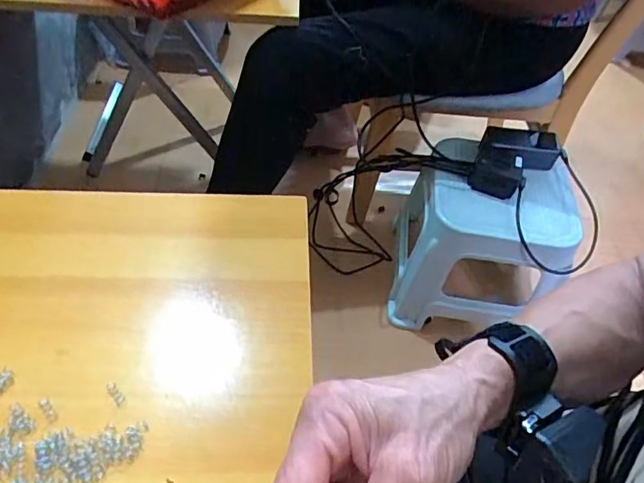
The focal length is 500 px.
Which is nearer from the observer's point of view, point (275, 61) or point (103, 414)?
point (103, 414)

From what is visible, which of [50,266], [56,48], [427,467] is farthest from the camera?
[56,48]

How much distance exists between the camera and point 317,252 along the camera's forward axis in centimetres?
100.8

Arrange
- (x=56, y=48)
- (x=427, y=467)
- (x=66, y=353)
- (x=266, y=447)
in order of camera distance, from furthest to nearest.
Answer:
1. (x=56, y=48)
2. (x=66, y=353)
3. (x=266, y=447)
4. (x=427, y=467)

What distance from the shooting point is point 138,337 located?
38.6 centimetres

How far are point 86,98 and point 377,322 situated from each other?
1.047 metres

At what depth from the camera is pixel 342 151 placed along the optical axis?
50.03 inches

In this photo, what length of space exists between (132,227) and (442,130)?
1.059 metres

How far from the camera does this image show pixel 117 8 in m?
0.733

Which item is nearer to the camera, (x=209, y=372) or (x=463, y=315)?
(x=209, y=372)

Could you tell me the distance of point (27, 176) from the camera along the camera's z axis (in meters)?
1.088

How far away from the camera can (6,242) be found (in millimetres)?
435

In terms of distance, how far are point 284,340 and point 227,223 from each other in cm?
13.5

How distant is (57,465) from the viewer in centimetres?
32.0

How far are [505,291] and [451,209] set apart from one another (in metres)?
0.327

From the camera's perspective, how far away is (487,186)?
0.866 m

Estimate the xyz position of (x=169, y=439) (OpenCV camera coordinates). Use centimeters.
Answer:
(-10.3, 13.3, 33.8)

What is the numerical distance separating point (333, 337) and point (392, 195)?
1.331ft

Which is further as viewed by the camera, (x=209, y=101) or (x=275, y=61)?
(x=209, y=101)

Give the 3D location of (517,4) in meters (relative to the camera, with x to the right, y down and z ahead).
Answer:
(0.307, -0.371, 0.786)

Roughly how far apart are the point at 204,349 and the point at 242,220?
5.42 inches

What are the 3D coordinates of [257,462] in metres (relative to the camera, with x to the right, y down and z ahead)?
(-0.043, 0.146, 0.332)

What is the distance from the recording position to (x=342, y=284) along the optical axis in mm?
1067
